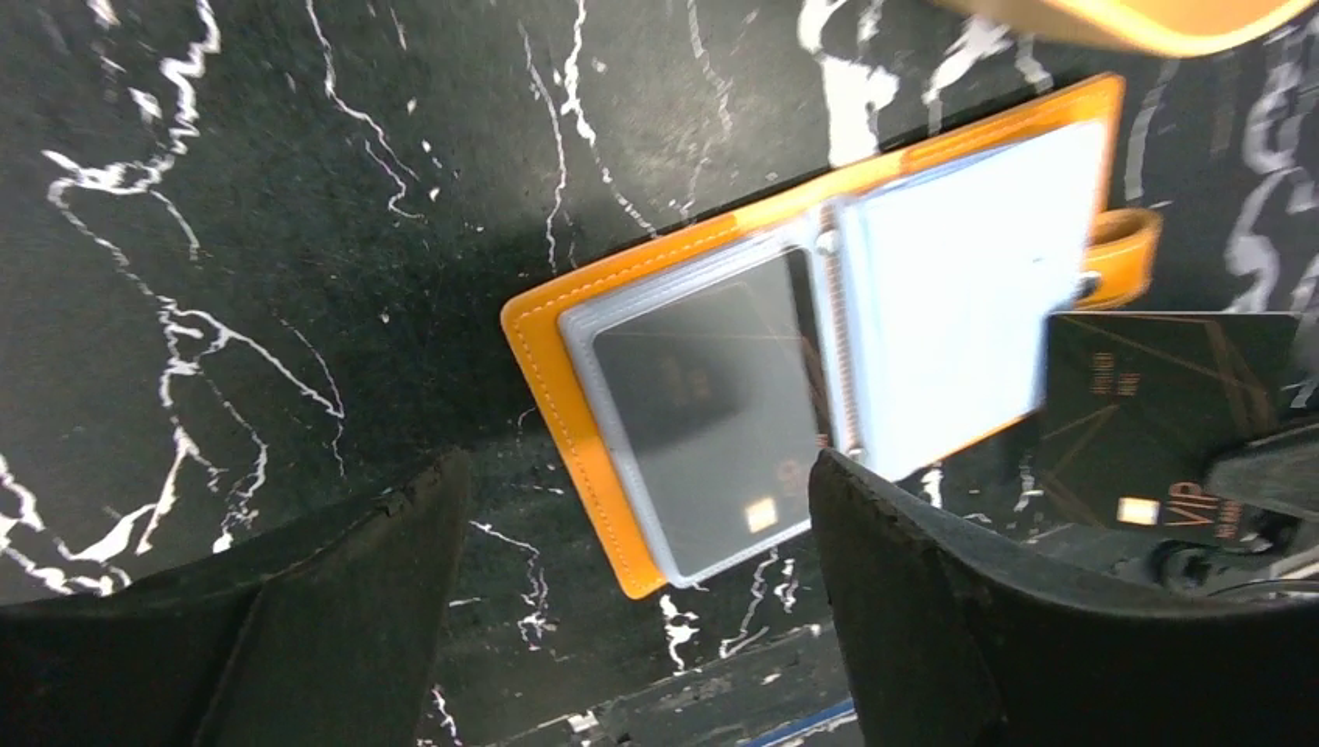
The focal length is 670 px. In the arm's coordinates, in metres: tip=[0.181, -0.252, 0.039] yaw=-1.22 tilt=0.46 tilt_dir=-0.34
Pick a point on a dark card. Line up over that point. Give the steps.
Dark card: at (1161, 380)
Going straight down, the gripper lands at: (617, 421)
Gap right in the picture ≈ 0.146 m
Gap up in the picture ≈ -0.001 m
Picture right, in the arm's axes = (cos(yaw), sin(yaw)) = (cos(-1.22), sin(-1.22)) = (0.344, -0.939)
Picture up, in the arm's axes = (-sin(yaw), cos(yaw)) = (0.939, 0.344)
Move = gap right · picture right + gap up · picture up = 0.146 · (0.344, -0.939) + (-0.001) · (0.939, 0.344) = (0.049, -0.137) m
Goal = tip + move = (0.181, -0.252) + (0.049, -0.137) = (0.230, -0.389) m
Length of the move = √(0.049² + (-0.137)²) = 0.145 m
Lined up before the move (within 0.02 m)? 0.145 ≥ 0.02, so no
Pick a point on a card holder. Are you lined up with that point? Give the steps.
Card holder: at (702, 366)
Going straight down, the gripper lands at: (617, 421)
Gap right in the picture ≈ 0.021 m
Gap up in the picture ≈ 0.011 m
Picture right, in the arm's axes = (cos(yaw), sin(yaw)) = (cos(-1.22), sin(-1.22)) = (0.344, -0.939)
Picture up, in the arm's axes = (-sin(yaw), cos(yaw)) = (0.939, 0.344)
Move = gap right · picture right + gap up · picture up = 0.021 · (0.344, -0.939) + 0.011 · (0.939, 0.344) = (0.018, -0.016) m
Goal = tip + move = (0.181, -0.252) + (0.018, -0.016) = (0.199, -0.268) m
Length of the move = √(0.018² + (-0.016)²) = 0.024 m
Lined up (within 0.02 m)? 0.024 ≥ 0.02, so no
